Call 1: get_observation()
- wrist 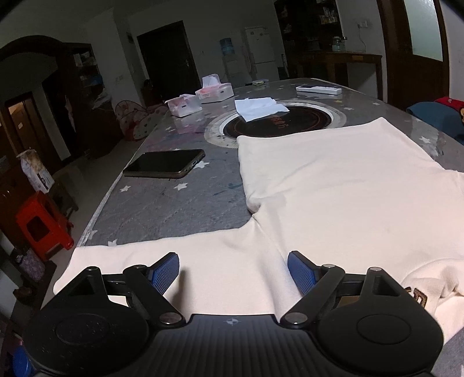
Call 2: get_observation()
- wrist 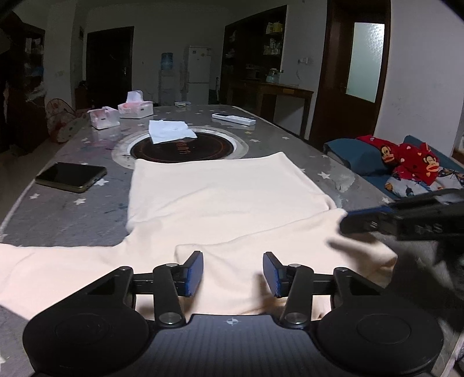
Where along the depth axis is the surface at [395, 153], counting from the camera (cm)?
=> 114.9 centimeters
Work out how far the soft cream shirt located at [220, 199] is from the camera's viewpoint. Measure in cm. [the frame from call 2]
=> 27.7 centimeters
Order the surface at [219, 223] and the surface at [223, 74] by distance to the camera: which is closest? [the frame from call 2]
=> The surface at [219, 223]
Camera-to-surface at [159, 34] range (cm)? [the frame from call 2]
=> 326.8 centimeters
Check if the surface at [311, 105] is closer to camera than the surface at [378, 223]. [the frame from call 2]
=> No
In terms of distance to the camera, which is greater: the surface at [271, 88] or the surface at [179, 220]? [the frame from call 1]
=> The surface at [271, 88]
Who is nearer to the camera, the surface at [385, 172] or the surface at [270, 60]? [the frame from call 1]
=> The surface at [385, 172]
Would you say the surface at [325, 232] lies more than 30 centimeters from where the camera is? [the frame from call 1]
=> No
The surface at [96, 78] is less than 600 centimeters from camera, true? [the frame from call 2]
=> Yes
